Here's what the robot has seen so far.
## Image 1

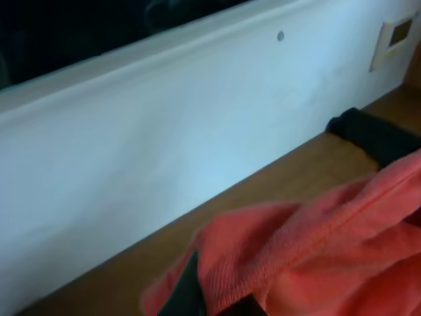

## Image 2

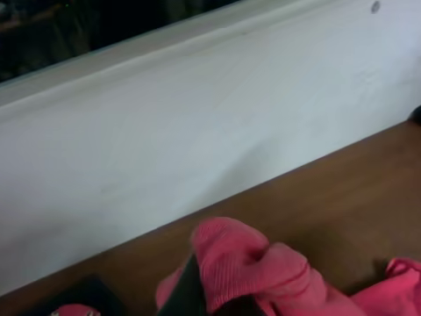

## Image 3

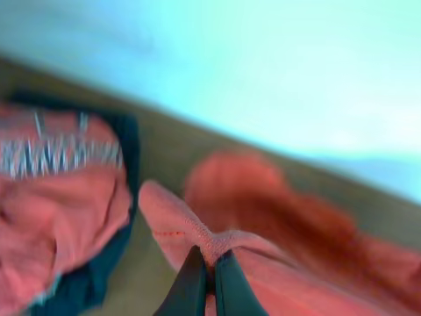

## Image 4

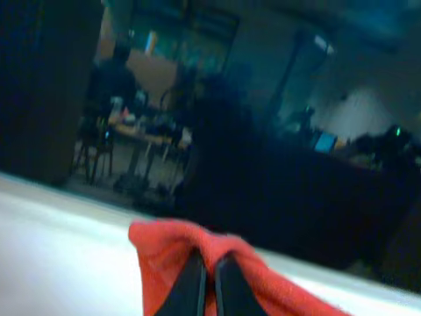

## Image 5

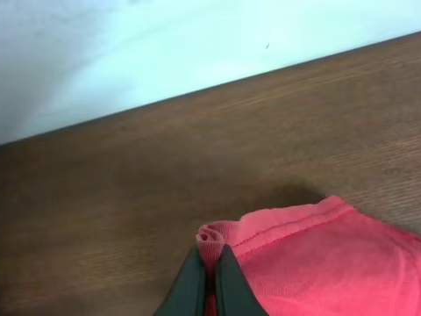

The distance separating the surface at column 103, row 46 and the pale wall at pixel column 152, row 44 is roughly 31 mm.
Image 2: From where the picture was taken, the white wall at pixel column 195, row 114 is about 485 mm away.
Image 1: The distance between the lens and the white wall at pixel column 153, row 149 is 522 mm.
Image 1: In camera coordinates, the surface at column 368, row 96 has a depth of 853 mm.
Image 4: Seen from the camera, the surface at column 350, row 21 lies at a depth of 366 mm.
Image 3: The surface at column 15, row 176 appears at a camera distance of 349 mm.
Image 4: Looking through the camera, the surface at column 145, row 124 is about 411 mm away.
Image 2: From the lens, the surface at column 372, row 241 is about 534 mm away.
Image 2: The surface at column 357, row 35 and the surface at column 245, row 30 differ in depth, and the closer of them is the surface at column 245, row 30.
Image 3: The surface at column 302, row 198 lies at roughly 530 mm from the camera.
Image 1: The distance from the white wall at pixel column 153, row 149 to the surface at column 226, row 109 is 165 mm.
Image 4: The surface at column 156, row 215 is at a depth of 447 mm.
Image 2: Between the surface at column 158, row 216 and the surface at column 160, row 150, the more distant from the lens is the surface at column 158, row 216.
